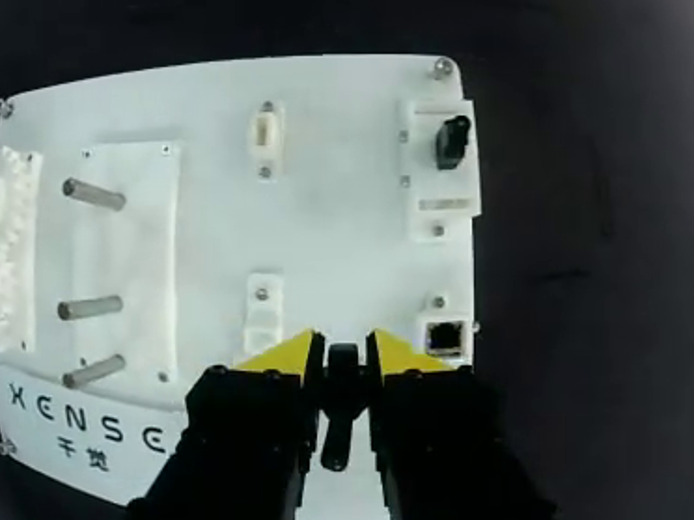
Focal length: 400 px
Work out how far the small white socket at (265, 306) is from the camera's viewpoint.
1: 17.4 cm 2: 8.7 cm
1
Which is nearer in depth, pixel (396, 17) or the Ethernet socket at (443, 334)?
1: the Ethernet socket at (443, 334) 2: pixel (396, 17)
1
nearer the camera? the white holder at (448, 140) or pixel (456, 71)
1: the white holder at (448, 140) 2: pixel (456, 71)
1
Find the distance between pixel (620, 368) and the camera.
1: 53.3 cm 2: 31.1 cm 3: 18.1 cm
3
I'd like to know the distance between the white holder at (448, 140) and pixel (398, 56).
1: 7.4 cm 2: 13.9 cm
1
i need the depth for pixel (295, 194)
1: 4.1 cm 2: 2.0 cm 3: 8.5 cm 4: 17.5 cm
4
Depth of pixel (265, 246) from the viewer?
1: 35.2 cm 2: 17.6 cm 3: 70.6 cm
2
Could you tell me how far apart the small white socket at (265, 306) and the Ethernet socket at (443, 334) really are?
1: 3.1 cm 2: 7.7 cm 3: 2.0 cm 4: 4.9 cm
2
